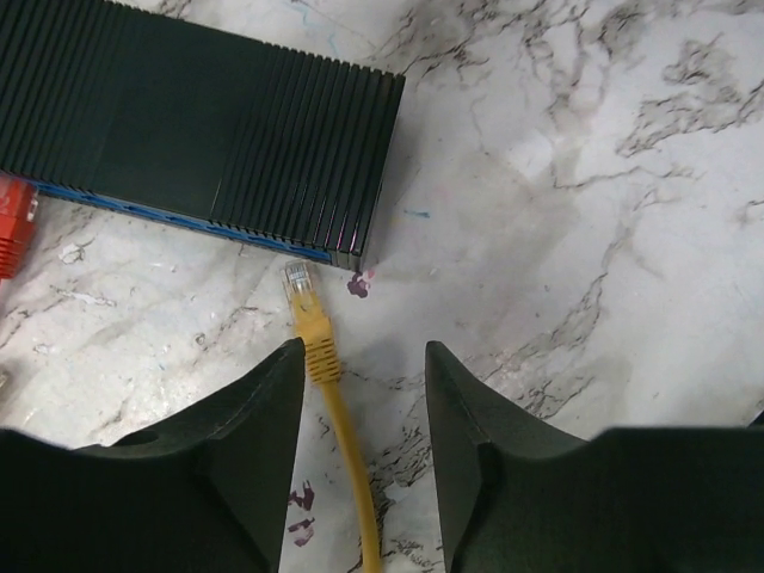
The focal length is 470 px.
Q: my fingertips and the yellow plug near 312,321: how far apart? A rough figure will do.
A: 3 cm
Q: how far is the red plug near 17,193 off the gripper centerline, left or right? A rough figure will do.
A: Left by 12 cm
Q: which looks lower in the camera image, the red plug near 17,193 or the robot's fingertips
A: The robot's fingertips
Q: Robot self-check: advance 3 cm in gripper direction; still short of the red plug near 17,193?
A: Yep
